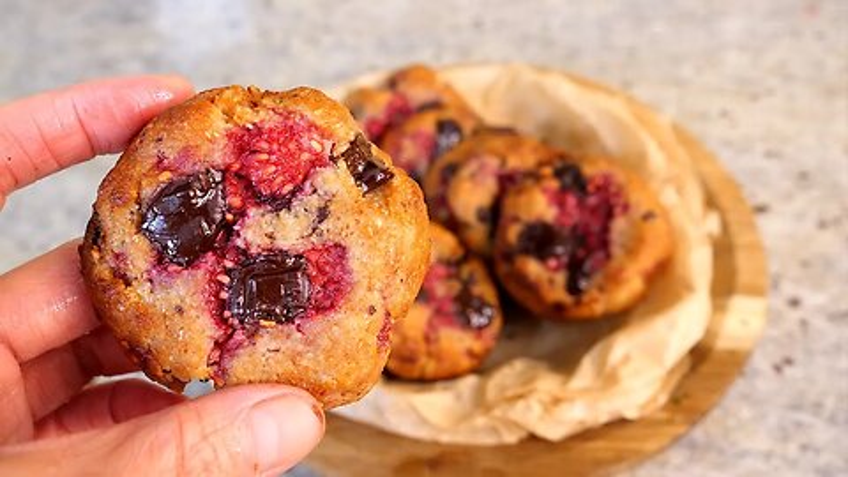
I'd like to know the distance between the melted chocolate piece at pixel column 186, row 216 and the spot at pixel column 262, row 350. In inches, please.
1.2 inches
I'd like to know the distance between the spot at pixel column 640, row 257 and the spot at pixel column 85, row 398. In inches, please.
6.3 inches
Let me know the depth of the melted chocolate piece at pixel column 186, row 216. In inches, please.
11.6 inches
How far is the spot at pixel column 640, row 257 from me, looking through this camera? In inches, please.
16.4 inches
